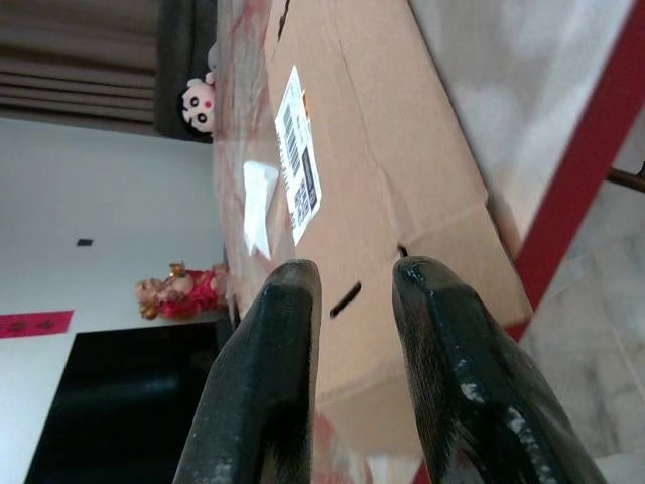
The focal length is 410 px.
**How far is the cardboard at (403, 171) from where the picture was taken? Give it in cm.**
13.5

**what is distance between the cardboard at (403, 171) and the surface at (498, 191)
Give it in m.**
0.037

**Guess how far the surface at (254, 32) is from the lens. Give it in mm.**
420

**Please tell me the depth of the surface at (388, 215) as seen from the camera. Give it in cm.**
14.2

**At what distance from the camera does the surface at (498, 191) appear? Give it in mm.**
105

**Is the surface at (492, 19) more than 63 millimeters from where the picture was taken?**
Yes.

